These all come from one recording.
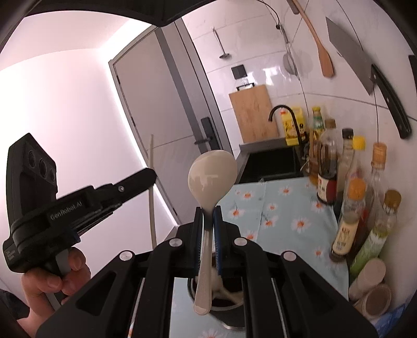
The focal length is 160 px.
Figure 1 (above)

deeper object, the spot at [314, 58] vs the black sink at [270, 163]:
the black sink at [270, 163]
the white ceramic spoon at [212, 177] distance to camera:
12.4 centimeters
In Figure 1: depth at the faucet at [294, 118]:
76.5 centimeters
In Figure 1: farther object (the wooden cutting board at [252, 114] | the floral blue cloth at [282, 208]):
the wooden cutting board
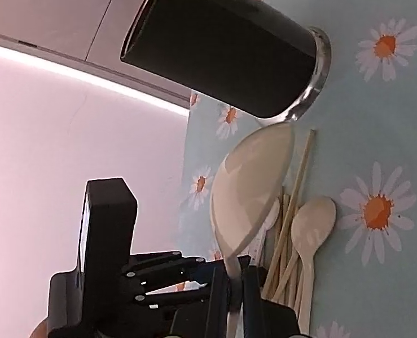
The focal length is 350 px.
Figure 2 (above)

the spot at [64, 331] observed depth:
19.4 centimeters
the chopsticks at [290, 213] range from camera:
28.8 centimeters
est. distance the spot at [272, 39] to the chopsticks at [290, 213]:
15.1 centimeters
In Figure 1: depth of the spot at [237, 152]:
118.5 centimeters
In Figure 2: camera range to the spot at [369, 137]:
23.4 centimeters
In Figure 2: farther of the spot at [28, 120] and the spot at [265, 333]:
the spot at [28, 120]
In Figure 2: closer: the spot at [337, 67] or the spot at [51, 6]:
the spot at [337, 67]
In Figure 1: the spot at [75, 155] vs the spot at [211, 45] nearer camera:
the spot at [211, 45]
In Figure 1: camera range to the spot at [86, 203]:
8.5 centimeters
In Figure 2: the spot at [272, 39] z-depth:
27.9 centimeters
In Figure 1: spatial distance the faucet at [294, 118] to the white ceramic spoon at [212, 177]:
86.1 centimeters
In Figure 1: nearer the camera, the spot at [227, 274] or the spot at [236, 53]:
the spot at [227, 274]
